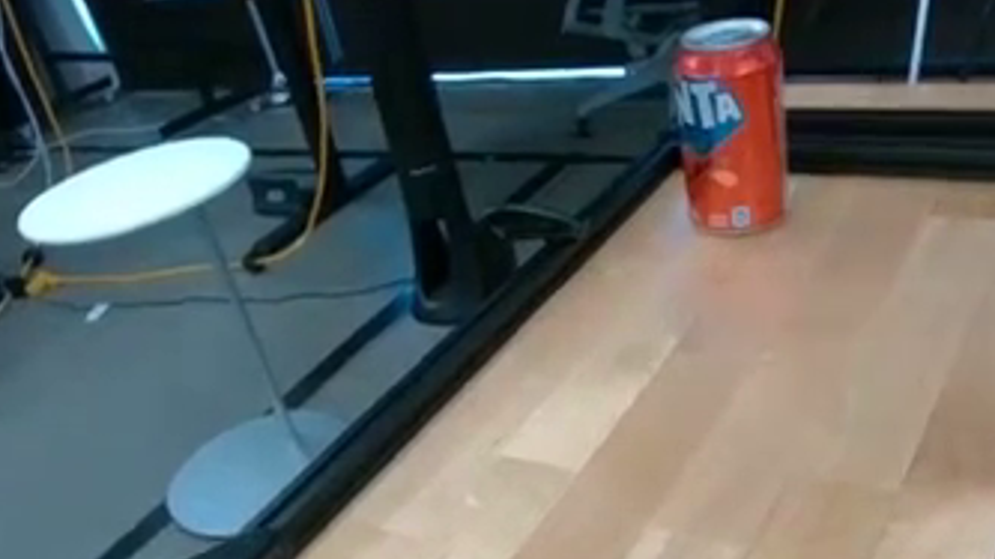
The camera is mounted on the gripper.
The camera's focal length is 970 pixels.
<question>Tell me the width of the red can at (727, 52) in the real world. (in meters) Roughly is fine.</question>
<answer>0.07</answer>
<question>Tell me how long the red can at (727, 52) is, end to end. (in meters) Roughly is fine.</question>
<answer>0.13</answer>
